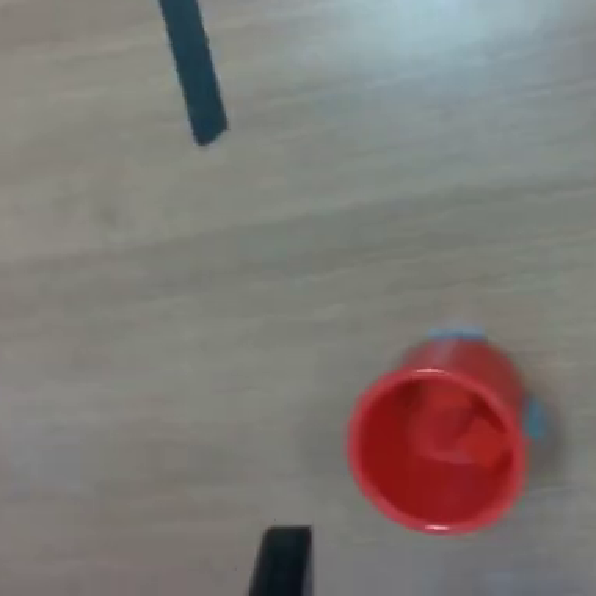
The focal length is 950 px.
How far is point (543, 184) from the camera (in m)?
0.531
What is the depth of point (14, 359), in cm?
64.3
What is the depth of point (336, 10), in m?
0.536
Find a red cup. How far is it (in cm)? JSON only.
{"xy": [438, 443], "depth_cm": 57.7}
